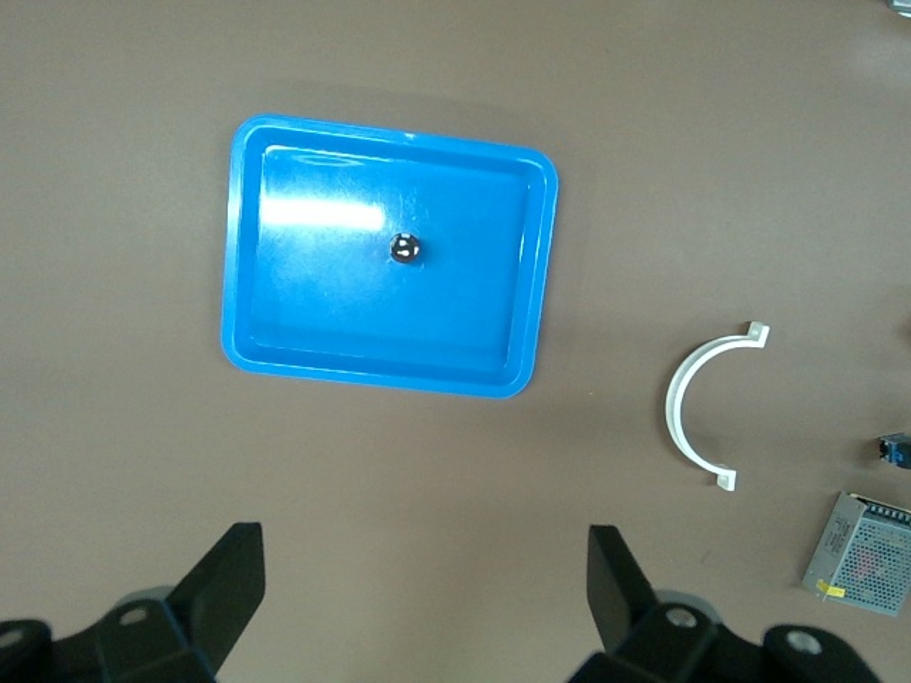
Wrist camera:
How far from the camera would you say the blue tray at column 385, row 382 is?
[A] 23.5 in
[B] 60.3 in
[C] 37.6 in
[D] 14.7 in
A
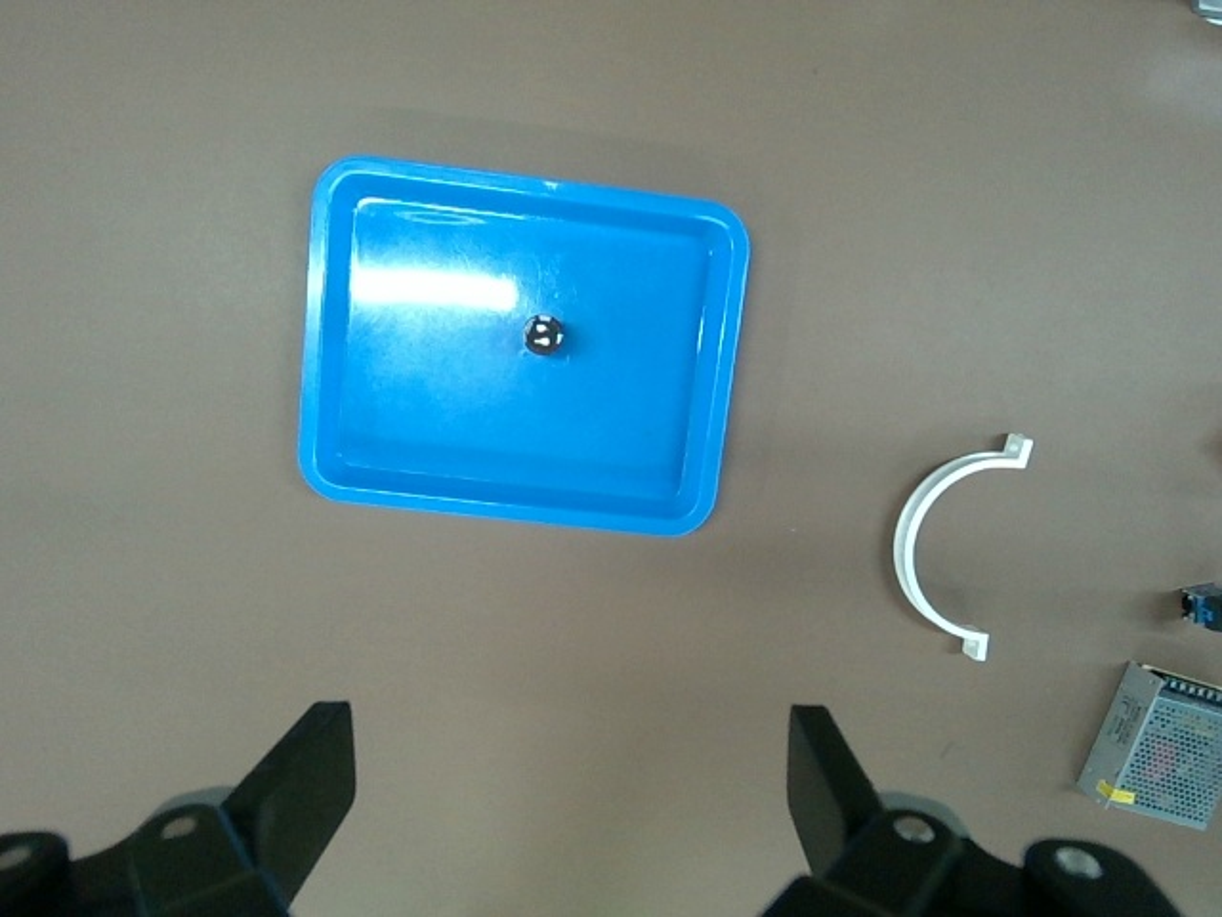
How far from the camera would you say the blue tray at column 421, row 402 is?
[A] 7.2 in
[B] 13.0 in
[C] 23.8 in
C
